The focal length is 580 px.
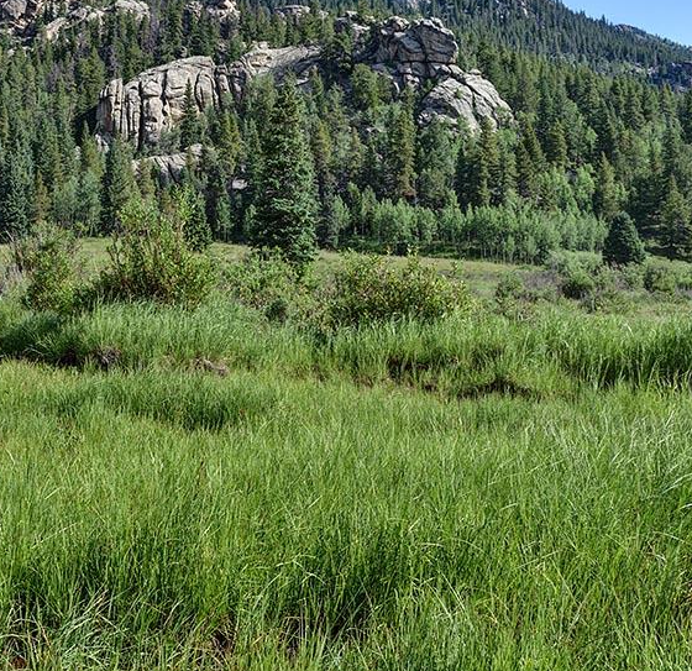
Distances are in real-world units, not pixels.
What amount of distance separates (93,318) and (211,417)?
2.75 m

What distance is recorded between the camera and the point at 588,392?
413 centimetres

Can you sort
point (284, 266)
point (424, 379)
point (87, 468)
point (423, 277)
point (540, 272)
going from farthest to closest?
point (540, 272) > point (284, 266) > point (423, 277) > point (424, 379) > point (87, 468)

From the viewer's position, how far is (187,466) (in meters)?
2.26

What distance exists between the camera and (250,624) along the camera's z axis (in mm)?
1552

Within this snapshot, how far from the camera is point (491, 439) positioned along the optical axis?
2.91 metres

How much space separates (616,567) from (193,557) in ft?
3.95

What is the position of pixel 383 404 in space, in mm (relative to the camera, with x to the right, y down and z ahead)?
(212, 417, 3713)

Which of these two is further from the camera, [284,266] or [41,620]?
[284,266]

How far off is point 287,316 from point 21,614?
6.87 meters

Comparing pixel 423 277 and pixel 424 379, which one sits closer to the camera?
pixel 424 379

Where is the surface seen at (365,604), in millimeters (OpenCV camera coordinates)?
(41, 747, 1723)

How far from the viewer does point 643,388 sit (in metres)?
4.07

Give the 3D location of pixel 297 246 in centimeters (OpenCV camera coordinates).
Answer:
(-341, -606, 3866)

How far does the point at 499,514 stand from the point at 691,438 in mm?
1464

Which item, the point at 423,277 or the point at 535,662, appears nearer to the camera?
the point at 535,662

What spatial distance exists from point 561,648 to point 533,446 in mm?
1281

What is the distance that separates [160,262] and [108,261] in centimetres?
134

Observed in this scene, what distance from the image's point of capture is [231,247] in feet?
249

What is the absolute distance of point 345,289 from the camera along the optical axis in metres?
8.17

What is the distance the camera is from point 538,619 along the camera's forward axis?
1550mm

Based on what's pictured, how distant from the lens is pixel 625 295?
1410 inches

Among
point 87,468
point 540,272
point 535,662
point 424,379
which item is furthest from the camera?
point 540,272
